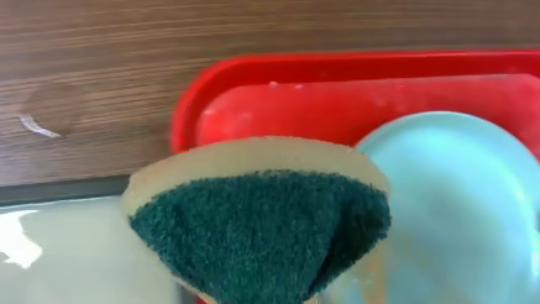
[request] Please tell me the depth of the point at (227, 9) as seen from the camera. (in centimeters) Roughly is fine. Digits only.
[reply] 26
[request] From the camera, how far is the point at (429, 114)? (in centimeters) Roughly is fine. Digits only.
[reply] 25
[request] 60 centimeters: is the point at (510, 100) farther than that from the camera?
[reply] nope
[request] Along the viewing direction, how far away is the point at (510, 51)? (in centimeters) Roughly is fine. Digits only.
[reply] 28
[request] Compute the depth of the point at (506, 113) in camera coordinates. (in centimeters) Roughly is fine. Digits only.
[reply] 29
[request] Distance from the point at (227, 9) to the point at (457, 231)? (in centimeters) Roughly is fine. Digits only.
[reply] 21
